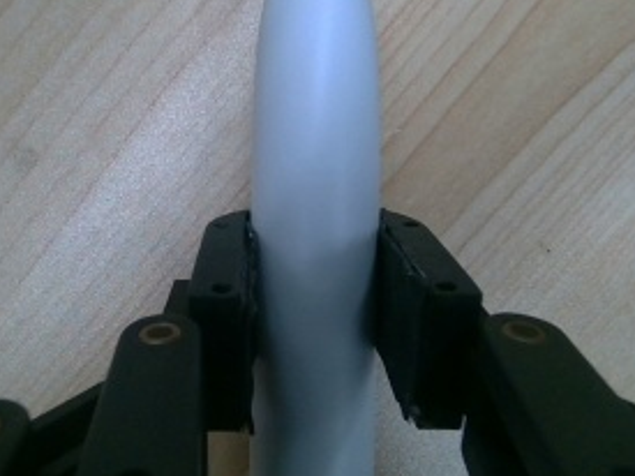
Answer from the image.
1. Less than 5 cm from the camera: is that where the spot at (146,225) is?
no
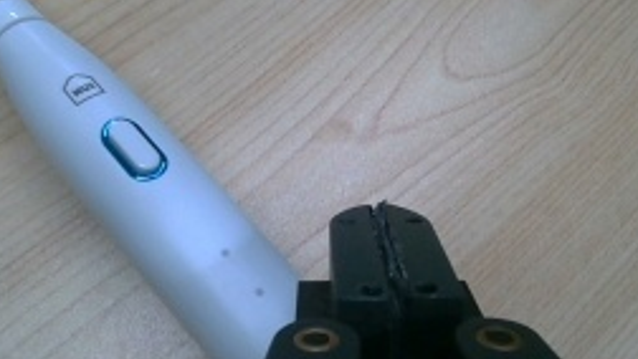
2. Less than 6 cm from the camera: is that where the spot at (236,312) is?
no
